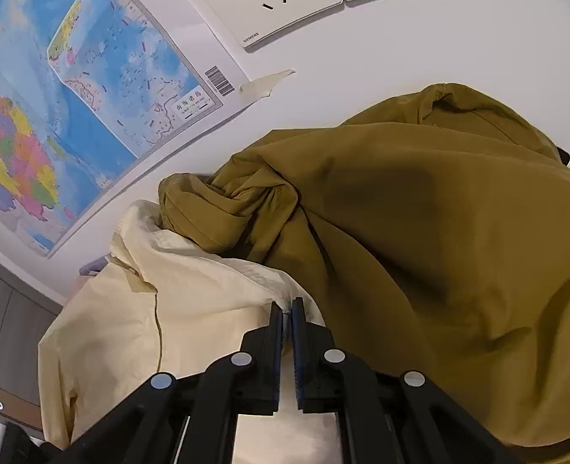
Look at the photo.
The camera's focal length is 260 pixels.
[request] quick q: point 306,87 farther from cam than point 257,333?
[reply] yes
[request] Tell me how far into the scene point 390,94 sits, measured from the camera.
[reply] about 17.5 centimetres
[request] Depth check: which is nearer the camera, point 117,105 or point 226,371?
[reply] point 226,371
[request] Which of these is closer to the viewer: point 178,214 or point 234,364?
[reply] point 234,364
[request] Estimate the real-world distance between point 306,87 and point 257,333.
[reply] about 18.3 centimetres
